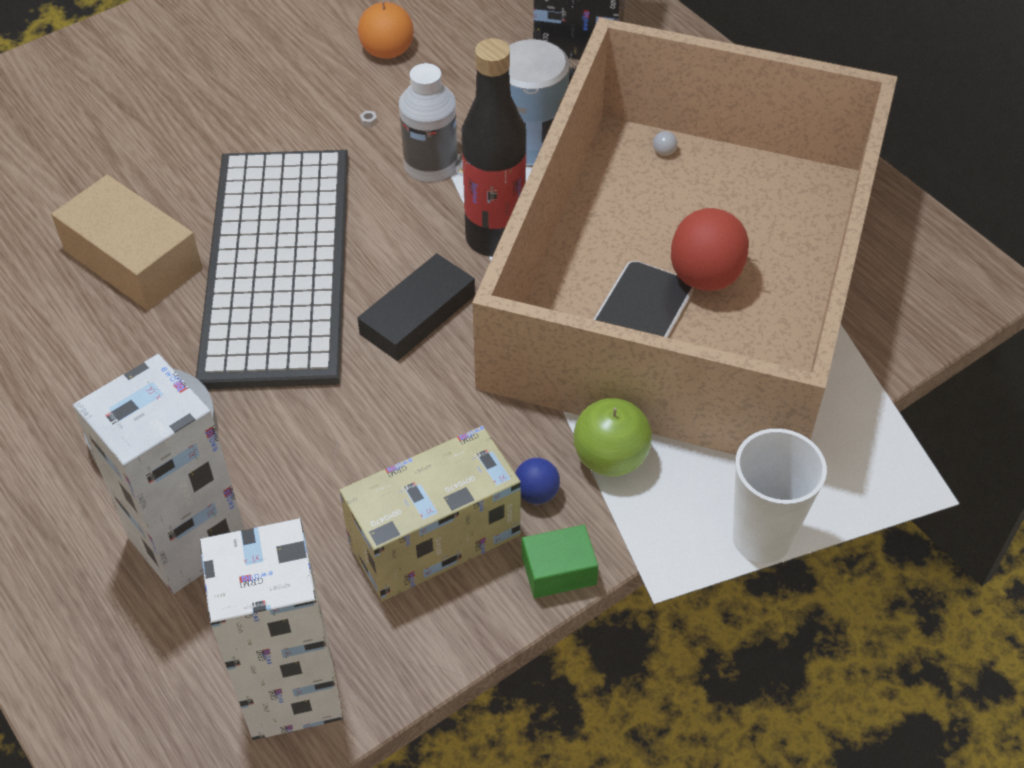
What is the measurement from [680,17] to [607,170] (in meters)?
0.27

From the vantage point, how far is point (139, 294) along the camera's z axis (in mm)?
1325

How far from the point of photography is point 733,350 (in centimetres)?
130.4

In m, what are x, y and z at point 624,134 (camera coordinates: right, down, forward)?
(0.119, -0.264, 1.484)

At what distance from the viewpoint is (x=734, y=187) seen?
143.5cm

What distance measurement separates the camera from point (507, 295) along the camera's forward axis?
4.118ft

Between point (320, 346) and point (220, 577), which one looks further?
point (320, 346)

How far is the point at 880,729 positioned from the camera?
72.94 inches

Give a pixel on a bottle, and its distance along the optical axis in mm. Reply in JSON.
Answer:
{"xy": [428, 126], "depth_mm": 1385}

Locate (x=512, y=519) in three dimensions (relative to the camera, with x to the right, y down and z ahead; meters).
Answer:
(0.000, 0.112, 1.159)

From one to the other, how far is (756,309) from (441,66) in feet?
1.56

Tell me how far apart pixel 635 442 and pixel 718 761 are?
79.9 centimetres

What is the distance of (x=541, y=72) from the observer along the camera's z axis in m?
1.38

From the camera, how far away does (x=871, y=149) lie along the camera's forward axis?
1300 mm

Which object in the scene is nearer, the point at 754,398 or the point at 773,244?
the point at 754,398

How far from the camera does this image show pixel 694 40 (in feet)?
4.58

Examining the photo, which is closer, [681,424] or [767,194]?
[681,424]

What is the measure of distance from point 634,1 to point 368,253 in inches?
19.23
